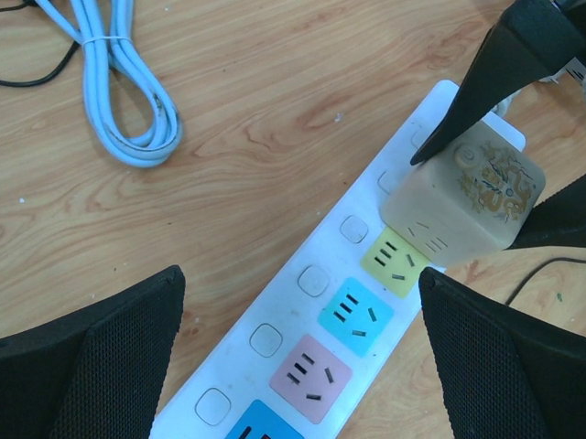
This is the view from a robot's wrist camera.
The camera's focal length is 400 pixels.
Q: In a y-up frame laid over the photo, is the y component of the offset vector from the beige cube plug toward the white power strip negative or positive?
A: Negative.
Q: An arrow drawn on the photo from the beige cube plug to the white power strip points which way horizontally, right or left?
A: Left.
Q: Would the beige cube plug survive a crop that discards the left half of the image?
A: Yes.
